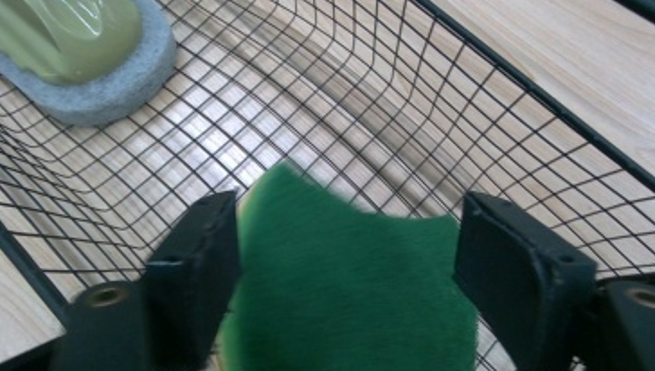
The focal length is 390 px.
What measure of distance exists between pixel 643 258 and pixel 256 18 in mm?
233

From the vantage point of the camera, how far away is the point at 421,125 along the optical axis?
0.201 metres

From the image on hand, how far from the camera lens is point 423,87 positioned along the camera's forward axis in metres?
0.211

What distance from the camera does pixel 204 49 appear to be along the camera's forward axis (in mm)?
215

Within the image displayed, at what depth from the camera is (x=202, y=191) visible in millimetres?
189

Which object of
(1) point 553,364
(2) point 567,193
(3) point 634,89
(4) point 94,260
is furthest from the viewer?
(3) point 634,89

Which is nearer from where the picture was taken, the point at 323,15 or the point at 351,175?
the point at 351,175

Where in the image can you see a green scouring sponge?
(349, 328)

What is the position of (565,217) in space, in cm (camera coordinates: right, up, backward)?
(11.6, -1.5, -19.3)

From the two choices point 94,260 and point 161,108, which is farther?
point 161,108

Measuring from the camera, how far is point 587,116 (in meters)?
0.212

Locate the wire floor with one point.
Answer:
[367,112]

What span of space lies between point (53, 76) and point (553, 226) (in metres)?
0.246

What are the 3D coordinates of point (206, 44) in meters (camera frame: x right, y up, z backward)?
(-0.068, 0.078, -0.216)

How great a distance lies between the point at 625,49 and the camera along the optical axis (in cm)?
22.7

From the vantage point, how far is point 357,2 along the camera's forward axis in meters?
0.230

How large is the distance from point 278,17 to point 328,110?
6.6 cm

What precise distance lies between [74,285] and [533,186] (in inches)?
8.82

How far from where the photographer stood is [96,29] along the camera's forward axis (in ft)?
0.574
